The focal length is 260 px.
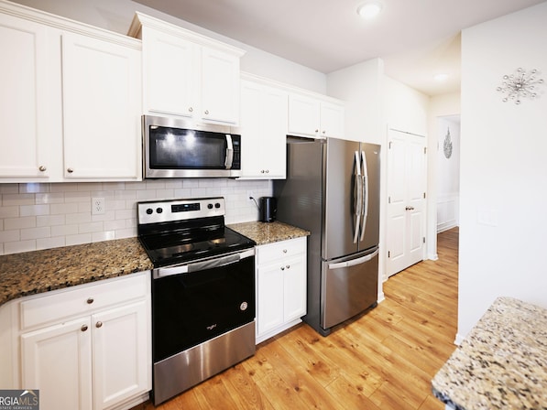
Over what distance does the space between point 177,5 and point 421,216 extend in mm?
4329

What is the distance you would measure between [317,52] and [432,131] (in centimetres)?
269

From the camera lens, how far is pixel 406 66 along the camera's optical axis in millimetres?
3136

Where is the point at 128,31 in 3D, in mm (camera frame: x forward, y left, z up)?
(1889, 1062, 1273)

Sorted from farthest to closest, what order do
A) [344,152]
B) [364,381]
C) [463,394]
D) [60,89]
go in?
[344,152], [364,381], [60,89], [463,394]

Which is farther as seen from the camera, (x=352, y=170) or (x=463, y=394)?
(x=352, y=170)

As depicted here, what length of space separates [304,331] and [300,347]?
0.24 m

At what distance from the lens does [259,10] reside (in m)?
2.07

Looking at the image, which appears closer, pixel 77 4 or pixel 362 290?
pixel 77 4

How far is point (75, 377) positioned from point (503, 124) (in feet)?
10.9

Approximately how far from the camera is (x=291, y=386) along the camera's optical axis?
1.82 m

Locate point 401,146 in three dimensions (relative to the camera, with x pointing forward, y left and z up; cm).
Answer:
(379, -186, 85)

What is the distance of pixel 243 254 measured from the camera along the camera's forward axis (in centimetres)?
194

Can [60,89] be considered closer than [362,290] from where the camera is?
Yes

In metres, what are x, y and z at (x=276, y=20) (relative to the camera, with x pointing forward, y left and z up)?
(2.21, -0.02, 1.58)

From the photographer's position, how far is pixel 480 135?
2.18 meters

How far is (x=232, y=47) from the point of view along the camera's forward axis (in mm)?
2051

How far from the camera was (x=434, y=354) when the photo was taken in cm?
216

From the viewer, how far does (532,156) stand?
6.39ft

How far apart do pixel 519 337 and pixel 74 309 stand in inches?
78.0

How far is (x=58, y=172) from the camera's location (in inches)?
60.5

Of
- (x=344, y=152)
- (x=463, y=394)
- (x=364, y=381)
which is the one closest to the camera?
(x=463, y=394)

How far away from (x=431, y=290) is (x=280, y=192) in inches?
93.2
